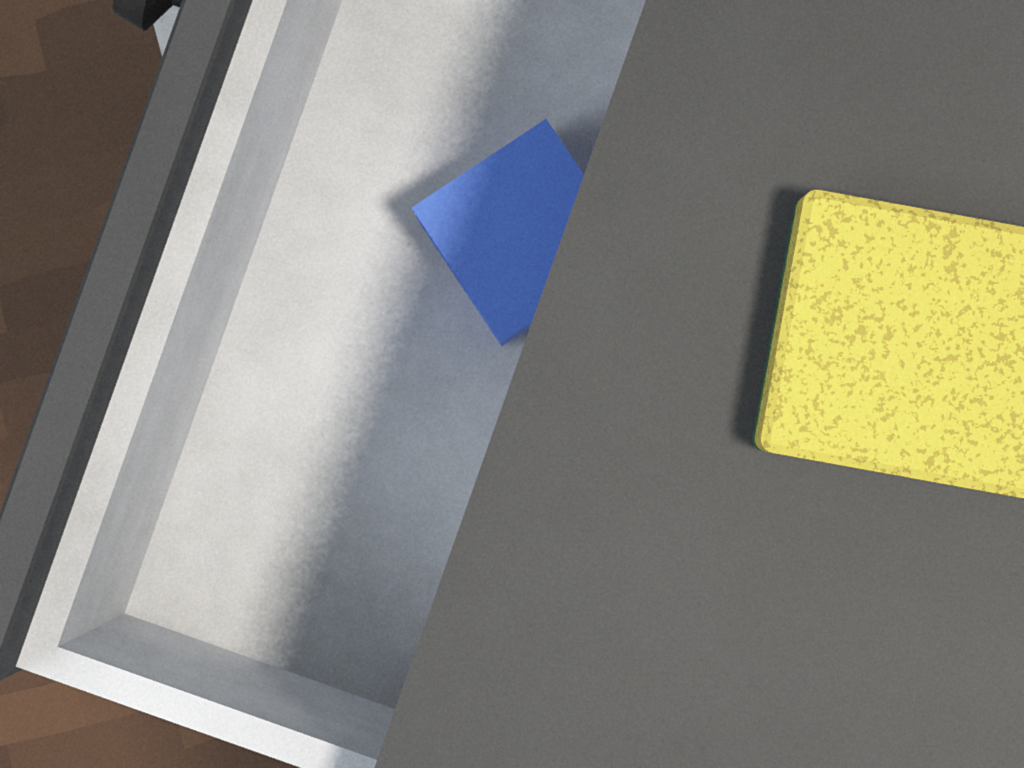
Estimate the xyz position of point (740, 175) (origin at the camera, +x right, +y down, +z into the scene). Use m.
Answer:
(0.053, -0.048, 0.651)

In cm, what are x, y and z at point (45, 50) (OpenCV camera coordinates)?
(-29.3, -20.9, 175.9)

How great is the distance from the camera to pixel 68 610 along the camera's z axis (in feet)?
2.274

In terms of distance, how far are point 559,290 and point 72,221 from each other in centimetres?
114.6

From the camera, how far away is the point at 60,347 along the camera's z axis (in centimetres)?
66.5

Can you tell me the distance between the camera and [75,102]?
1.759 metres

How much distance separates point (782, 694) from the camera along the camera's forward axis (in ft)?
2.131

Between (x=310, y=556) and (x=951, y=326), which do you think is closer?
(x=951, y=326)

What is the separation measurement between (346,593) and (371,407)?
0.179ft

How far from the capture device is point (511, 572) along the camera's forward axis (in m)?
0.650

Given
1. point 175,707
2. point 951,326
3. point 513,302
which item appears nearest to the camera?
point 951,326

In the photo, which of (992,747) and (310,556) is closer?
(992,747)

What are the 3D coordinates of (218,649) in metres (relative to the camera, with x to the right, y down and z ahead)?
(-0.084, 0.076, 0.807)

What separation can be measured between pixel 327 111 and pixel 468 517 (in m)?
0.204

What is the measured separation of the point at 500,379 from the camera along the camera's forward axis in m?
0.815

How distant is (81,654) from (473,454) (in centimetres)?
16.0

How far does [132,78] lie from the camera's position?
1.759m

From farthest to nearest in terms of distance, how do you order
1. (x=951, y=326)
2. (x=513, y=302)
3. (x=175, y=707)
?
(x=513, y=302), (x=175, y=707), (x=951, y=326)

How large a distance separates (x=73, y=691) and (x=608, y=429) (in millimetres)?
1157

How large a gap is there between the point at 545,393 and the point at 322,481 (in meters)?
0.178

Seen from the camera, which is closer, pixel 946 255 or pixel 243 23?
pixel 946 255

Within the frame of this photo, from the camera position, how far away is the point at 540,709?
0.649 m

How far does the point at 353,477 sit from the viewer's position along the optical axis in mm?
815
